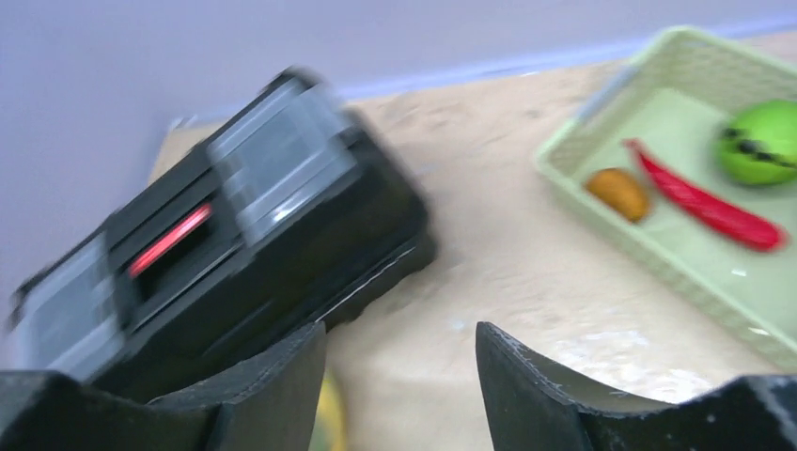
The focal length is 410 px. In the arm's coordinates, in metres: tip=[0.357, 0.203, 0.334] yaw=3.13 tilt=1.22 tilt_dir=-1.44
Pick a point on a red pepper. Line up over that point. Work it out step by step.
Red pepper: at (745, 227)
Spot straight below the gripper: (515, 395)
Offset right in the image: about 0.229 m
Offset up in the image: about 0.133 m
Image right, in the arm's axes = (cos(yaw), sin(yaw)) = (cos(3.13), sin(3.13)) = (-1.000, 0.012)
Image up, in the arm's axes = (-sin(yaw), cos(yaw)) = (-0.012, -1.000)
Move = offset right * image right + offset up * image up = 0.229 * (-1.000, 0.012) + 0.133 * (-0.012, -1.000) = (-0.231, -0.130) m
New position = tip + move = (0.357, 0.203) + (-0.231, -0.130) = (0.126, 0.073) m
Length of the move = sqrt((-0.231)^2 + (-0.130)^2) = 0.265 m
Lined up already (within 0.02 m)? 0.265 >= 0.02, so no
